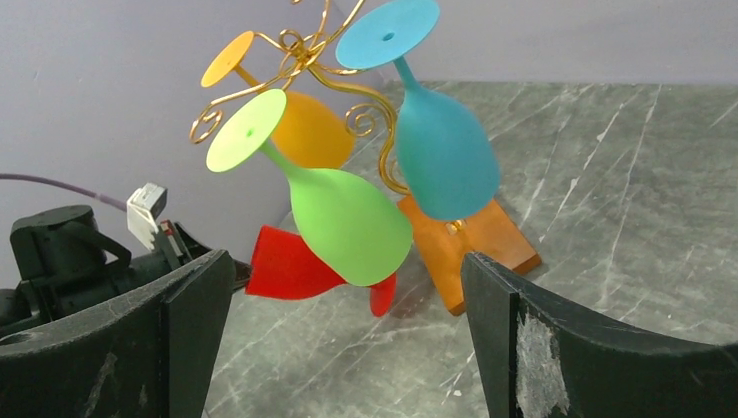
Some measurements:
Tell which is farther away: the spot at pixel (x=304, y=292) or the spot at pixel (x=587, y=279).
the spot at pixel (x=304, y=292)
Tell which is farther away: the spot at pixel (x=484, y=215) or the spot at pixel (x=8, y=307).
the spot at pixel (x=484, y=215)
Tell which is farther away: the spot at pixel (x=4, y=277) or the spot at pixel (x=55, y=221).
the spot at pixel (x=4, y=277)
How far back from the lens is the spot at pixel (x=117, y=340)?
7.9 cm
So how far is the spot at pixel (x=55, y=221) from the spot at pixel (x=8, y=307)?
8.8 cm
